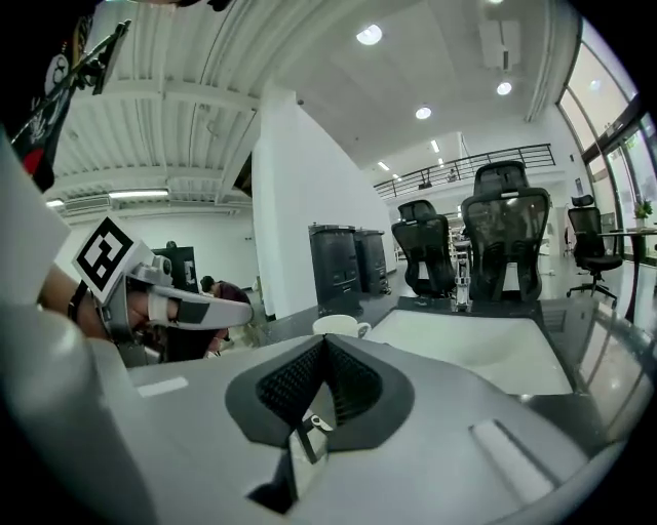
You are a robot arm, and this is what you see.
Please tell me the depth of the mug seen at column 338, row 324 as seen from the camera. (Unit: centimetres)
28 centimetres from the camera.
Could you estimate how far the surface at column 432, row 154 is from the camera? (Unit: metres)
That's 4.51 metres.
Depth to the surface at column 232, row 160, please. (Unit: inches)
The depth is 73 inches.
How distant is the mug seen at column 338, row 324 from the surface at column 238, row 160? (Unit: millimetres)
About 2652 millimetres.
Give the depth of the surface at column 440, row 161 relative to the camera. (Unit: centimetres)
I'd say 447 centimetres.
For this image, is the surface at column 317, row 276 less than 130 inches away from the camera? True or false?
true
